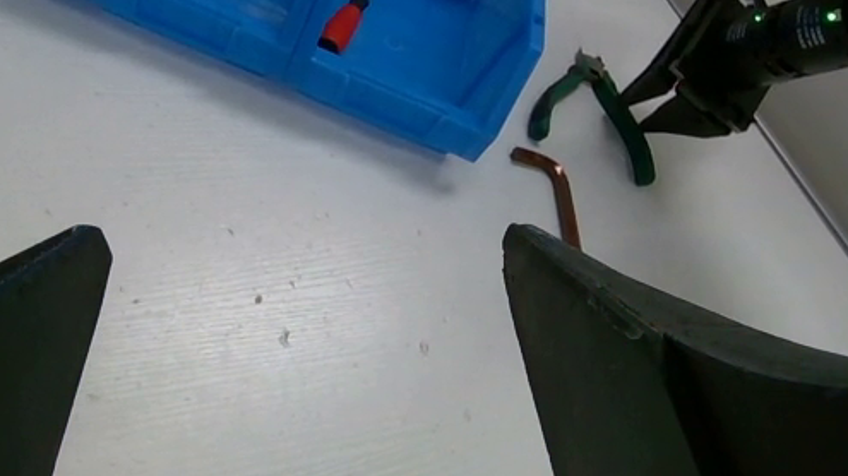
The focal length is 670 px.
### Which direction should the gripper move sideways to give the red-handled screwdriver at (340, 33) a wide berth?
left

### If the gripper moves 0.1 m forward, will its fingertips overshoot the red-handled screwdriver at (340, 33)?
no

